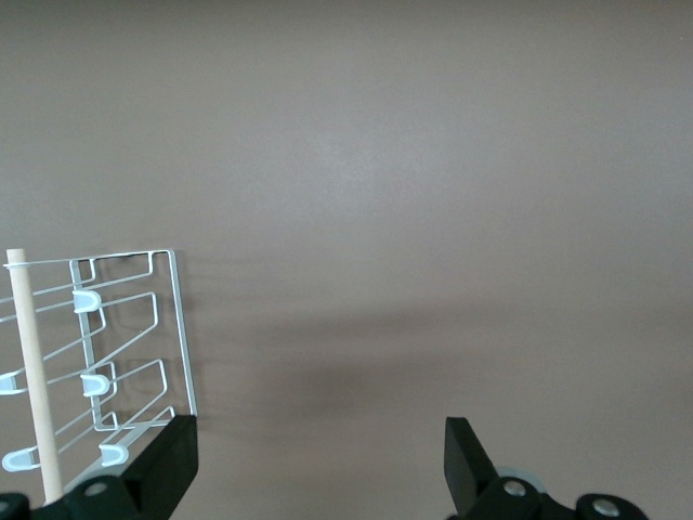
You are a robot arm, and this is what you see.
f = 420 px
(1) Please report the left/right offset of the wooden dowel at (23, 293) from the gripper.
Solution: 24.8 centimetres to the left, roughly.
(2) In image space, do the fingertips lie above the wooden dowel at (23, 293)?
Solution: No.
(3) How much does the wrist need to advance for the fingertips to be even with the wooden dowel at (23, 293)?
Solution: Around 16.7 centimetres forward.
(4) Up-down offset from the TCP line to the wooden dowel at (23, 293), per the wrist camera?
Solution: The wooden dowel at (23, 293) is 2.5 centimetres up.
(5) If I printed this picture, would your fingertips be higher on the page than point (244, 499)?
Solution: Yes.
